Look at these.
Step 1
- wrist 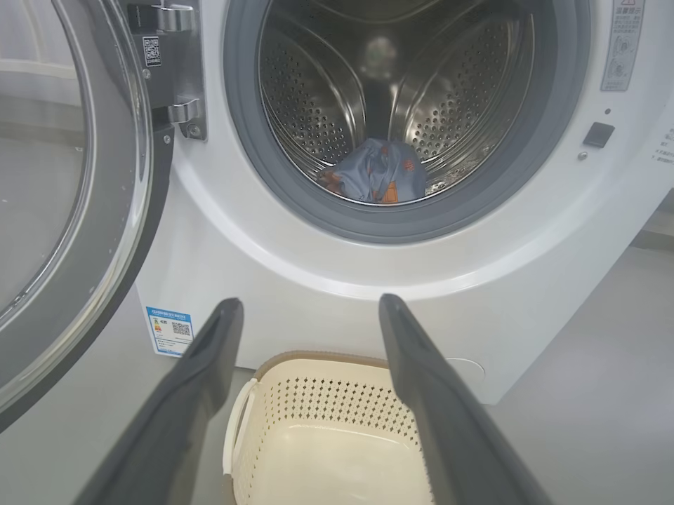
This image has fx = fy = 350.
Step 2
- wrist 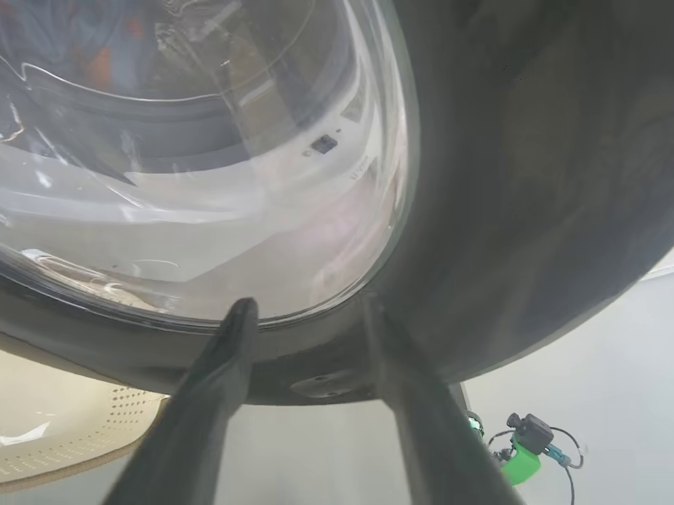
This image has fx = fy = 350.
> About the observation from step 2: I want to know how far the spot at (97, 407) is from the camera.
about 19.3 inches
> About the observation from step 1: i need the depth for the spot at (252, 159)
about 14.1 inches
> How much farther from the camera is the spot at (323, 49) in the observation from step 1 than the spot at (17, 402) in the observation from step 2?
5.5 inches
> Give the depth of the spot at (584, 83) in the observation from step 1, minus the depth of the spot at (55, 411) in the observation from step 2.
-5.6 inches
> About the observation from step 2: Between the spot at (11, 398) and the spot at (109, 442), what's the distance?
about 5.5 inches
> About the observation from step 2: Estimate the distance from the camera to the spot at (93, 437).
about 18.3 inches
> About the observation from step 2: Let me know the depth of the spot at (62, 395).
about 18.3 inches
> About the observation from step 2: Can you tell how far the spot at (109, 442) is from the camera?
about 17.9 inches
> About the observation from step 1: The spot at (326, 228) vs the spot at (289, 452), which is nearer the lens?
the spot at (326, 228)
